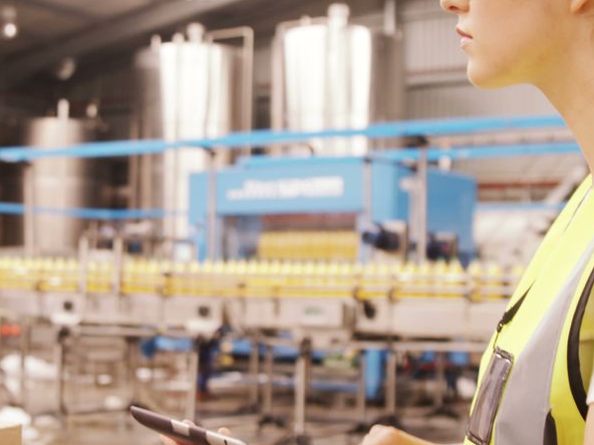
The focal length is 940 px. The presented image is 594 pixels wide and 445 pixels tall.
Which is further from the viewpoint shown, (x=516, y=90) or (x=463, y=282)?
(x=516, y=90)

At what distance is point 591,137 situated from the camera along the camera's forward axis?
0.95m

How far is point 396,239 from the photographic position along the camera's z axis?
6.94 metres

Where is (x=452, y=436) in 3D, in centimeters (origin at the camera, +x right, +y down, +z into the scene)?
(107, 148, 651)

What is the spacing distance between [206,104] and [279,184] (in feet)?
16.7

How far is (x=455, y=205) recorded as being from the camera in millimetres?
9103

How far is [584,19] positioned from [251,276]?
17.1 ft

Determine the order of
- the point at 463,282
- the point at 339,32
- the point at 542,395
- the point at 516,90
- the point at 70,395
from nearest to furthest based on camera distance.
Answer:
the point at 542,395 → the point at 463,282 → the point at 70,395 → the point at 339,32 → the point at 516,90

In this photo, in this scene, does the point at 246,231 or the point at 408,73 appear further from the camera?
the point at 408,73

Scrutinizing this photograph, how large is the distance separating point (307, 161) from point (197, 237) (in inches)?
61.5

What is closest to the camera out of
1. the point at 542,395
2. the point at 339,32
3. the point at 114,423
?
the point at 542,395

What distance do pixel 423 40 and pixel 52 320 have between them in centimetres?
1005

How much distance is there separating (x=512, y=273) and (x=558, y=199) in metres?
6.96

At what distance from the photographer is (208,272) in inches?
246

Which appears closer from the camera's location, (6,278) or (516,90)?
(6,278)

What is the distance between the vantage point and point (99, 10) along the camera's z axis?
1548 centimetres

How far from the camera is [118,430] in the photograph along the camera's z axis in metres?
6.37

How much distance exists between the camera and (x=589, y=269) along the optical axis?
0.78m

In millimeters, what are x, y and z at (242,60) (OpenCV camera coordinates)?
(-783, -2338, 13455)

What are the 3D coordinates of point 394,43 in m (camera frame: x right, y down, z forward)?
(1.29, -2.38, 12.46)

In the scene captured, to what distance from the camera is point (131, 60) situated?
1746 cm

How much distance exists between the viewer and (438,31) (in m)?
14.9

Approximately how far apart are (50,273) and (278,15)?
1008 centimetres
